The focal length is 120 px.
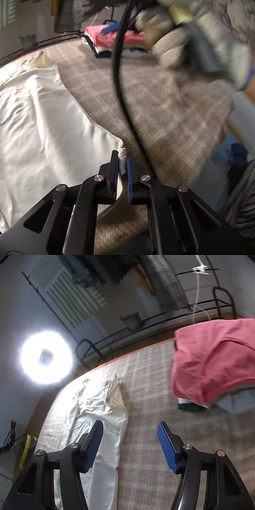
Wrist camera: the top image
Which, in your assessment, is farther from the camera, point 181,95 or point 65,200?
point 181,95

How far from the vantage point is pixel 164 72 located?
1.007 feet

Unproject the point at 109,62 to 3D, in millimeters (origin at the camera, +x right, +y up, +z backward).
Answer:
(-46, 176, -291)

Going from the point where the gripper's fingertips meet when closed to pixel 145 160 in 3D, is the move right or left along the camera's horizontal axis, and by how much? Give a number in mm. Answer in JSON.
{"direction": "right", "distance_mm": 31}

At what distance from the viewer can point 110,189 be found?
7.3 cm

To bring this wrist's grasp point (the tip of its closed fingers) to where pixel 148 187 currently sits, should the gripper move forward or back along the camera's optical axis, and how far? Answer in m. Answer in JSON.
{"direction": "back", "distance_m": 0.058}

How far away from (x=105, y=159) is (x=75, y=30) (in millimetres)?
929

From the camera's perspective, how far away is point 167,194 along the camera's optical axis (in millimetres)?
67

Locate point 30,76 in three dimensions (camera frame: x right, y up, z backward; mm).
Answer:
(-238, 124, -203)

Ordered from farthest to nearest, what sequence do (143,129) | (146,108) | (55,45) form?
(55,45) → (146,108) → (143,129)

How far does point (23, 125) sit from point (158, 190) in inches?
8.12

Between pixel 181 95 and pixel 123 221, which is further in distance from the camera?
pixel 181 95

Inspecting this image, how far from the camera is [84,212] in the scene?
0.05 metres

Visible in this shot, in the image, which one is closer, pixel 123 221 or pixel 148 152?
pixel 123 221

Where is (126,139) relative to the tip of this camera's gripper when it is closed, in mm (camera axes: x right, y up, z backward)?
(6, 13, -37)

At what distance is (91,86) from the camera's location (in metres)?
0.22

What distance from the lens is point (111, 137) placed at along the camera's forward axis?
14.8 cm

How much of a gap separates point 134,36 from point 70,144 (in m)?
0.34

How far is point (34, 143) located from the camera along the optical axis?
0.13 meters

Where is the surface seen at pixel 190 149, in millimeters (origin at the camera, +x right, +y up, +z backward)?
(104, -36, -177)

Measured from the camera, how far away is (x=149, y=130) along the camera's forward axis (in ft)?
0.60

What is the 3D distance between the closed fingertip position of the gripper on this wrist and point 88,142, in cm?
4.5

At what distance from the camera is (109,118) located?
0.19 m

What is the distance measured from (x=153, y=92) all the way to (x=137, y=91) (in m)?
0.04

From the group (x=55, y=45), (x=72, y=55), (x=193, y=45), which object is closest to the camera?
(x=193, y=45)

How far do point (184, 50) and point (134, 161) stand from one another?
113 mm
